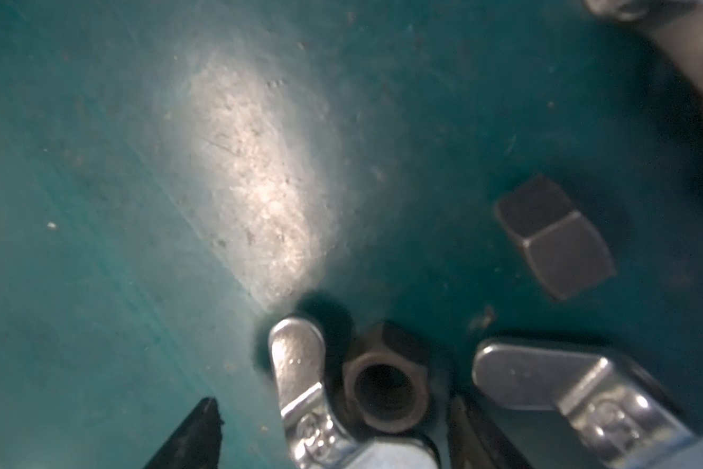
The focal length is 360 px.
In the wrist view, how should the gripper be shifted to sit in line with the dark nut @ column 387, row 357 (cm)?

1 cm to the right, then 2 cm up.

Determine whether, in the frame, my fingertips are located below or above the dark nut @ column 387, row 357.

Below.

